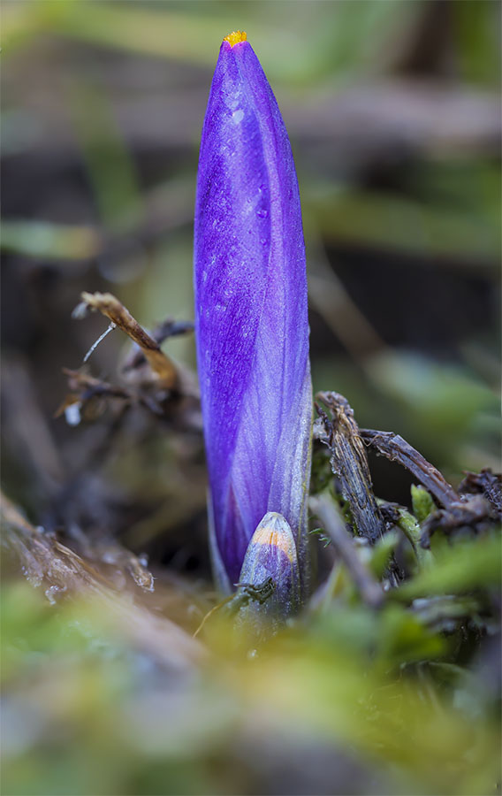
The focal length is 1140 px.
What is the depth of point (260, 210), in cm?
9.0
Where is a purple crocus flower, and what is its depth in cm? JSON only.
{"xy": [252, 314], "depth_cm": 9.3}
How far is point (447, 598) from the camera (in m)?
0.080
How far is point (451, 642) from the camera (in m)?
0.085
